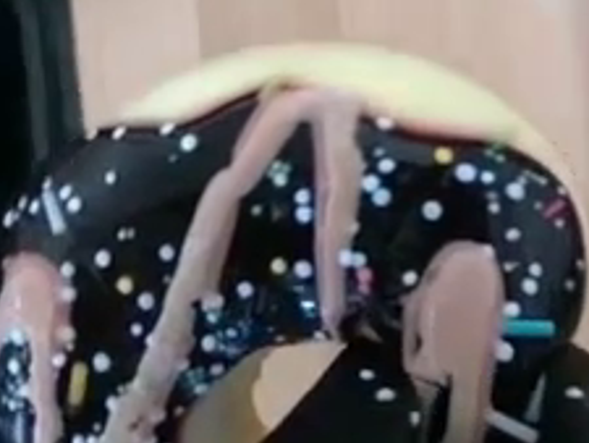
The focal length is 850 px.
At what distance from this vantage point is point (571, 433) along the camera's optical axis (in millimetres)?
73

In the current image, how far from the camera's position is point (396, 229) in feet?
0.291

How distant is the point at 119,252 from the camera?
3.81 inches

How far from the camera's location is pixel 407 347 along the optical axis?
8.7 centimetres

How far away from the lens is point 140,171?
3.77 inches

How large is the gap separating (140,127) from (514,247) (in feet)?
0.142

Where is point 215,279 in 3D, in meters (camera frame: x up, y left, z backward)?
(-0.006, 0.008, -0.094)

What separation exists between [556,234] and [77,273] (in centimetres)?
5.3

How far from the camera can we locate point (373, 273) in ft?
0.293

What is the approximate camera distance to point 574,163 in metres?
0.224

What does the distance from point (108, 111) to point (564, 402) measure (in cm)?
21.7

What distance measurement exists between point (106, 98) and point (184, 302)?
0.189 meters

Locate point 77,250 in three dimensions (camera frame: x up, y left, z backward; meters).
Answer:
(-0.003, 0.024, -0.098)

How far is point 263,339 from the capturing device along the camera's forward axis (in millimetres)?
95

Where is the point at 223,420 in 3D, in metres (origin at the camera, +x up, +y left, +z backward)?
(-0.023, 0.008, -0.099)

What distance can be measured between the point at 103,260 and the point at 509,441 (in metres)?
0.048

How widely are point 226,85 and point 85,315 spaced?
0.030 metres

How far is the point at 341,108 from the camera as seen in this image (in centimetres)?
9.0
